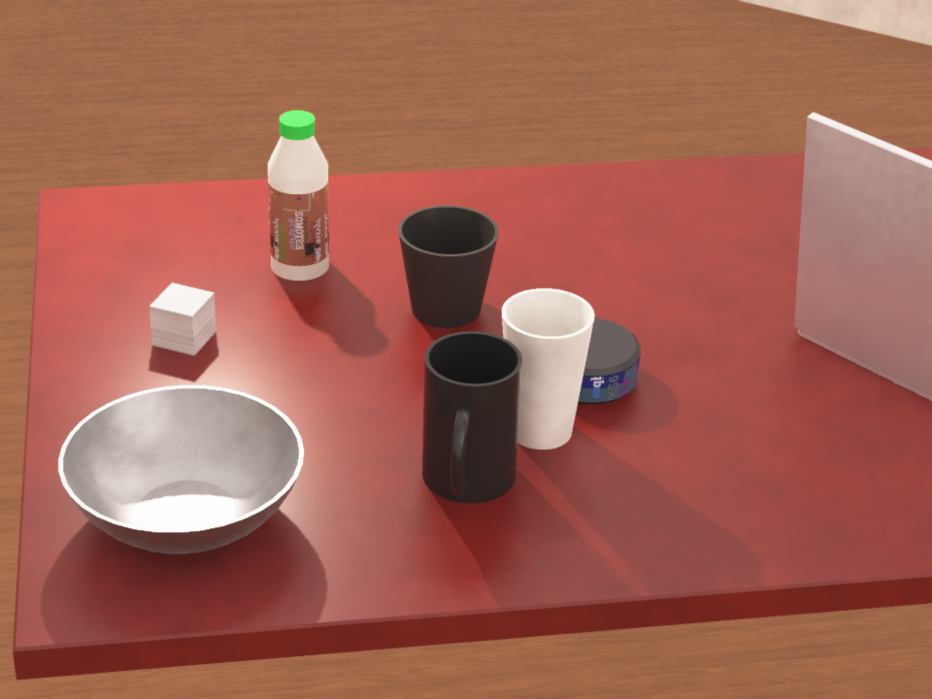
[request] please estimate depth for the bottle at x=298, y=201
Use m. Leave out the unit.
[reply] 1.66
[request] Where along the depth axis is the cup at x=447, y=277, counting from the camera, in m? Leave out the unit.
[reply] 1.61
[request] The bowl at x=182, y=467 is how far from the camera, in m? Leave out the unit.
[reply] 1.46
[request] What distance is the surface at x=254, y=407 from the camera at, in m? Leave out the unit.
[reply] 1.46
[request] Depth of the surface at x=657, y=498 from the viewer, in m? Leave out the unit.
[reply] 1.46
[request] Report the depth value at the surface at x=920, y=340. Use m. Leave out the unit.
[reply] 1.55
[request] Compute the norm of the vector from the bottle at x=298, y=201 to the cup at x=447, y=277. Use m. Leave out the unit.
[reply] 0.15
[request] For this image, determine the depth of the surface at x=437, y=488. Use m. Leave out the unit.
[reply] 1.45
